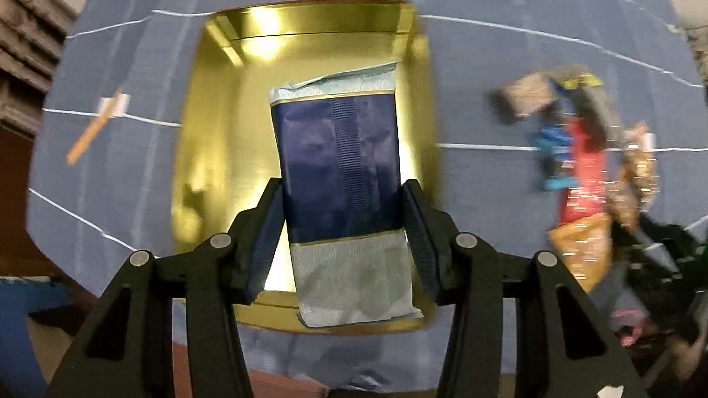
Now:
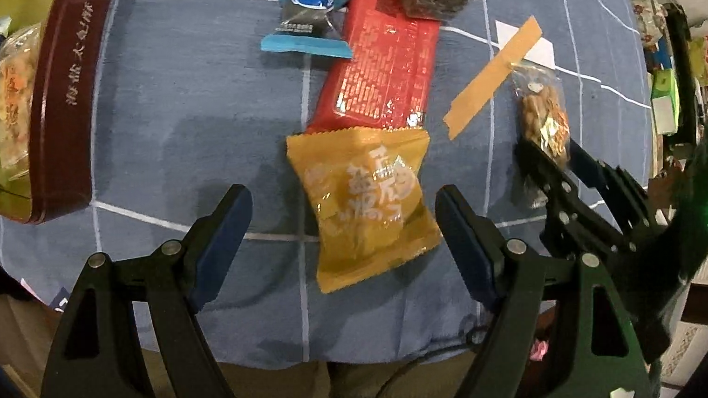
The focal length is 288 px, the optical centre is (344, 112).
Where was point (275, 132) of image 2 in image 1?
[542, 230]
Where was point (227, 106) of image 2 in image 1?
[520, 220]
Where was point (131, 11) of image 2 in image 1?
[445, 160]
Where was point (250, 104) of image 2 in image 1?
[531, 216]
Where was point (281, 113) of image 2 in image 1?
[545, 219]
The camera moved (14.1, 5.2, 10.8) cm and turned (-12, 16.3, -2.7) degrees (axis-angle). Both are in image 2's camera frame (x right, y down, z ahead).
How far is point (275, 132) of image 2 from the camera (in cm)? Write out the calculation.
In image 1: (542, 230)
Lens distortion: too large to triangulate
Depth by eye: about 14.1 cm
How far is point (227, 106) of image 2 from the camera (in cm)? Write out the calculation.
In image 1: (520, 220)
Lens distortion: too large to triangulate
Depth by eye: about 13.6 cm
